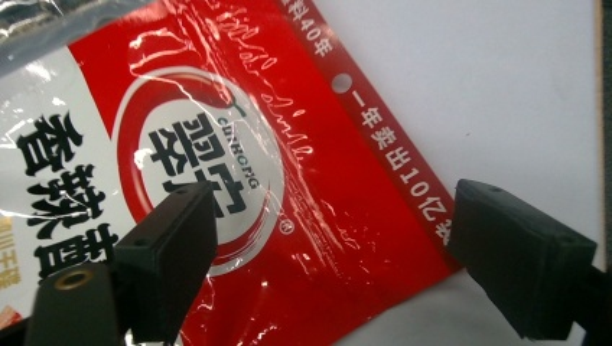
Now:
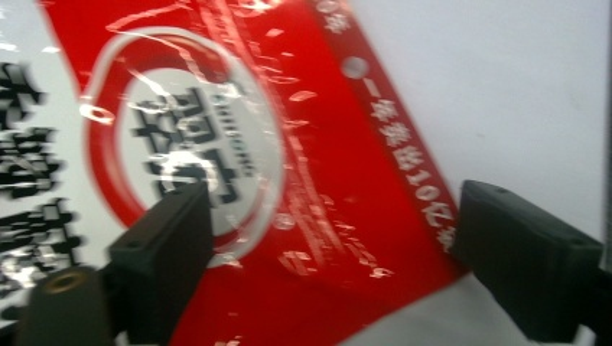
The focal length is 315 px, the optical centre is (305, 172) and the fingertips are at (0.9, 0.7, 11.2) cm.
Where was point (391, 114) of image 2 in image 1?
[380, 120]
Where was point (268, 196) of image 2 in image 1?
[270, 204]
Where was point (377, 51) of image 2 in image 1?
[362, 66]
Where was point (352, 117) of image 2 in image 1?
[344, 127]
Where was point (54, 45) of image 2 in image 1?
[91, 97]
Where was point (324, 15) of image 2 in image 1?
[312, 42]
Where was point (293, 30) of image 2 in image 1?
[286, 59]
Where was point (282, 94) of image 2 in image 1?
[278, 114]
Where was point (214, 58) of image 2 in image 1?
[217, 88]
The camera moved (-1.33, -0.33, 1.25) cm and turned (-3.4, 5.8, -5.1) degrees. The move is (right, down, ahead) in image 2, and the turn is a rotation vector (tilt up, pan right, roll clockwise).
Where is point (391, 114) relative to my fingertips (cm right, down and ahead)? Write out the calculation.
Same point in image 1: (380, 120)
Lens distortion: small
Without the rotation = (380, 120) rotated by (3.4, -5.8, 5.1) degrees = (353, 107)
Shift in x = 353 - 391 = -38 px
Pixels from centre = 353 - 305 = 48 px
Depth = (focal length · move right - pixels from centre · move ahead) / shift = (315 · (-1.33) - 48 · 1.25) / (-38) = (-418.95 - 60) / (-38) = -478.95 / (-38) = 12.6 cm
Right of the camera = (x - centre x) · depth / focal length = (391 - 305) · 12.6 / 315 = 3.4 cm
Down from the camera = (y - centre y) · depth / focal length = (114 - 172) · 12.6 / 315 = -2.3 cm
Offset = (right, down, depth) - fingertips = (3.4, -2.3, 12.6) - (0.9, 0.7, 11.2) = (2.5, -3.0, 1.4) cm
Between the fingers? no
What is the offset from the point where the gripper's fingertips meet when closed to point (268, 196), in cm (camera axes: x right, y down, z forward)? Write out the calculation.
Same point in image 1: (270, 204)
Lens distortion: small
Without the rotation = (270, 204) rotated by (3.4, -5.8, 5.1) degrees = (236, 181)
Shift in x = 236 - 268 = -32 px
Pixels from centre = 236 - 305 = -69 px
Depth = (focal length · move right - pixels from centre · move ahead) / shift = (315 · (-1.33) - (-69) · 1.25) / (-32) = (-418.95 - (-86.25)) / (-32) = -332.7 / (-32) = 10.4 cm
Right of the camera = (x - centre x) · depth / focal length = (268 - 305) · 10.4 / 315 = -1.2 cm
Down from the camera = (y - centre y) · depth / focal length = (196 - 172) · 10.4 / 315 = 0.8 cm
Offset = (right, down, depth) - fingertips = (-1.2, 0.8, 10.4) - (0.9, 0.7, 11.2) = (-2.1, 0.1, -0.8) cm
Between the fingers? maybe
